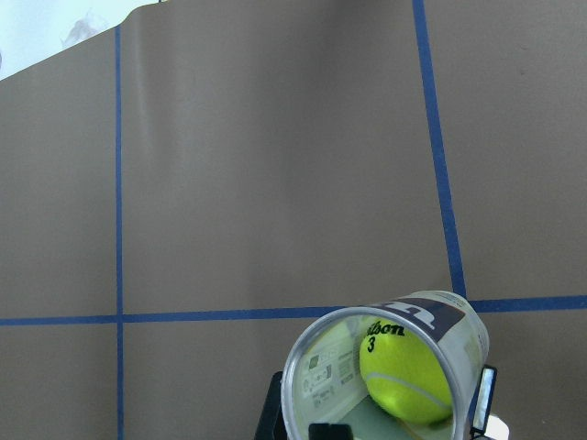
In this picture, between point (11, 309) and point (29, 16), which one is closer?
point (11, 309)

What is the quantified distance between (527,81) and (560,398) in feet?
0.815

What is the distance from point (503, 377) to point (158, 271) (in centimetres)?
37.6

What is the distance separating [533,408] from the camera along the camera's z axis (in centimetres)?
32.0

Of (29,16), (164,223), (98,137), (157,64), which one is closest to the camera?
(164,223)

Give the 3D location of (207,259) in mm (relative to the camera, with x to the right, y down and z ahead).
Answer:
(-96, 47, 475)

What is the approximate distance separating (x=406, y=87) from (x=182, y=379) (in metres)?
0.387

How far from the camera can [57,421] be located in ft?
1.831

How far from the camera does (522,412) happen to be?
0.323 meters

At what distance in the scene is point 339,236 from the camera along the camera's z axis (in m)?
0.407

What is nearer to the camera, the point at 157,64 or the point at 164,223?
the point at 164,223

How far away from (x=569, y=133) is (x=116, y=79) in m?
0.536

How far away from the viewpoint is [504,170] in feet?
1.137

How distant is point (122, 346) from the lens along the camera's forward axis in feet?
1.707

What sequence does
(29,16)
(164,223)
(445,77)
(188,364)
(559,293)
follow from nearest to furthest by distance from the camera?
1. (559,293)
2. (445,77)
3. (188,364)
4. (164,223)
5. (29,16)

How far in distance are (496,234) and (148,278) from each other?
0.385 m

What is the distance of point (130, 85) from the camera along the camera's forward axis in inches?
22.17

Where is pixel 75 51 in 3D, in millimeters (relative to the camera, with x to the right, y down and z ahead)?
(-325, -248, 628)

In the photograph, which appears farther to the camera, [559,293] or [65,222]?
[65,222]

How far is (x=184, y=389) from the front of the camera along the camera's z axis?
18.51 inches

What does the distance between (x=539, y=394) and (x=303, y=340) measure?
236 mm

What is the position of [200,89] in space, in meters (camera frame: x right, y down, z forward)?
(-0.112, -0.155, 0.506)

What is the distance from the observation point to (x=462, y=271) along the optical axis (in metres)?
0.353
